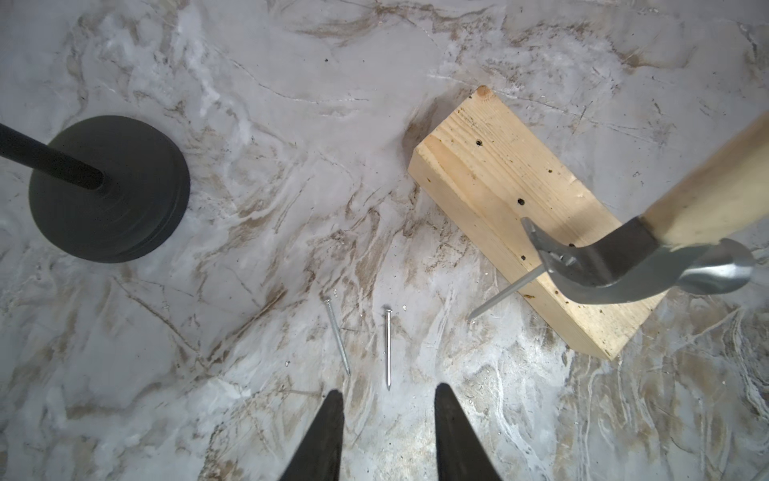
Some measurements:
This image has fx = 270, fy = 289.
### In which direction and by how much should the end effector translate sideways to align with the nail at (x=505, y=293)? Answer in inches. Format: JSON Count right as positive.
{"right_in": 3.7}

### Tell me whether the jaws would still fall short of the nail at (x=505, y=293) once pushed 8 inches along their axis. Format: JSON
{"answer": false}

